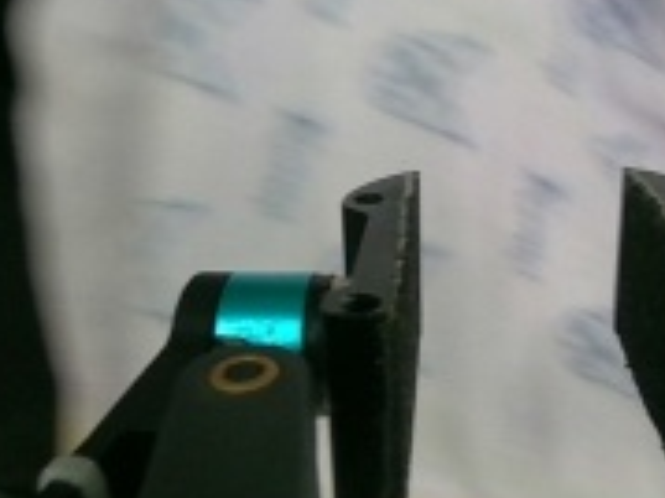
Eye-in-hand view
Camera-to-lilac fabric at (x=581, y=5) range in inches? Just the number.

8.3

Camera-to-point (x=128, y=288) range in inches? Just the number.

8.3

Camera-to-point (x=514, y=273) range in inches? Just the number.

7.9

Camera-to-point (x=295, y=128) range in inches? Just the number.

8.4

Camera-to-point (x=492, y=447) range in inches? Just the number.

7.6

